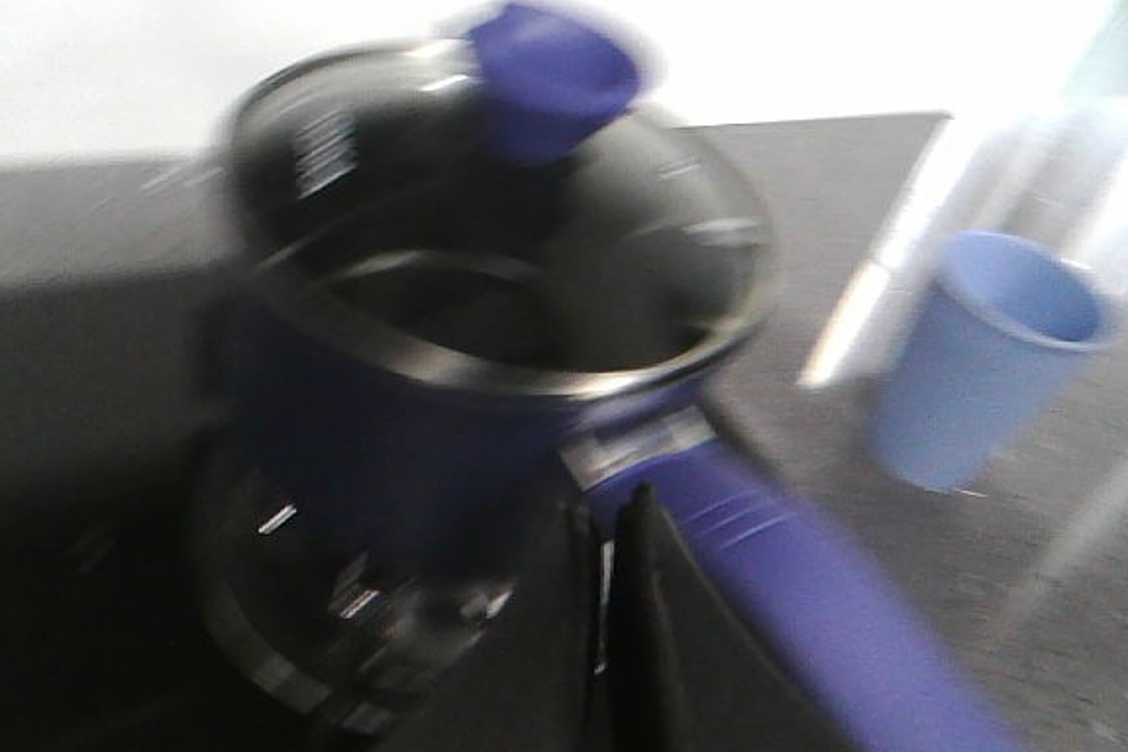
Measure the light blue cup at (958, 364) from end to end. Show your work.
Real size ~ 12.6 cm
Edge pixels: (872, 452), (1059, 262)
Size in pixels = sqrt((1059 - 872)**2 + (452 - 262)**2) = 267 px
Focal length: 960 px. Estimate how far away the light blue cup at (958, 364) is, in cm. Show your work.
Depth = focal length * real size / size in pixels = 960 * 12.6 / 267 = 45.3 cm
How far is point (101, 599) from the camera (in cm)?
32.4
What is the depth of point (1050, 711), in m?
0.392
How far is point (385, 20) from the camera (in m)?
0.521
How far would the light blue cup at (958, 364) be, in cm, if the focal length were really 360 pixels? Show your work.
Depth = focal length * real size / size in pixels = 360 * 12.6 / 267 = 17.0 cm
